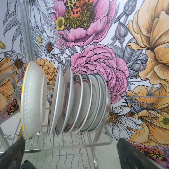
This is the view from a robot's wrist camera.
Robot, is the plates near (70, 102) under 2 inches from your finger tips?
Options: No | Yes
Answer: No
